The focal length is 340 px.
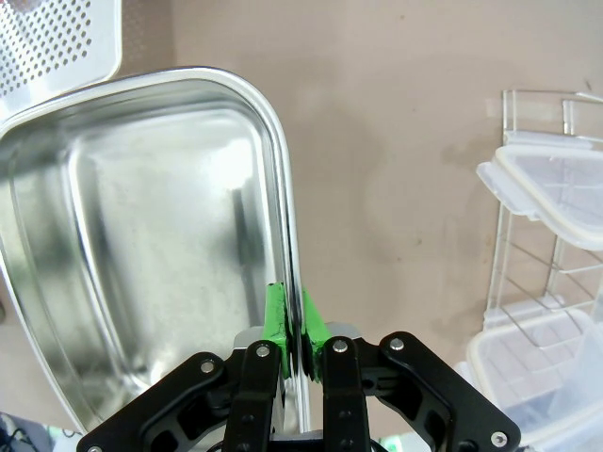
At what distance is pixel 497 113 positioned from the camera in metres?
0.278

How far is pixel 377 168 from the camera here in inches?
11.49

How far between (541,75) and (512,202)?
0.191m

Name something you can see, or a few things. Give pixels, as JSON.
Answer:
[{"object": "empty container", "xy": [141, 217]}]

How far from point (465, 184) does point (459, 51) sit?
0.414 feet

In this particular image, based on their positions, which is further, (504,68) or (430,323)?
(430,323)

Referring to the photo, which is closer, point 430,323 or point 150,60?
point 150,60

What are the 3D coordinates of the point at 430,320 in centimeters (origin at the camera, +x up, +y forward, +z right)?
(-9.4, 33.8, 13.2)

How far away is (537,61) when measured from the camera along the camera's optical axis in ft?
0.856

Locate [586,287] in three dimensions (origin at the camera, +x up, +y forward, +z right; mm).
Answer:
(-74, 338, 371)

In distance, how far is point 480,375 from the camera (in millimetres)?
269

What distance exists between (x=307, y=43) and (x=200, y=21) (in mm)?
98

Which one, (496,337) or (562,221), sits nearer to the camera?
(562,221)

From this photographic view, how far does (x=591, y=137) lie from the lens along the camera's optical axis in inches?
11.05

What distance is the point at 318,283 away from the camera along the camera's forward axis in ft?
1.058

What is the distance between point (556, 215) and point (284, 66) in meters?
0.235

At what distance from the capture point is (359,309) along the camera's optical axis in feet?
1.087

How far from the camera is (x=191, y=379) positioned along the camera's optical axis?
0.092 m
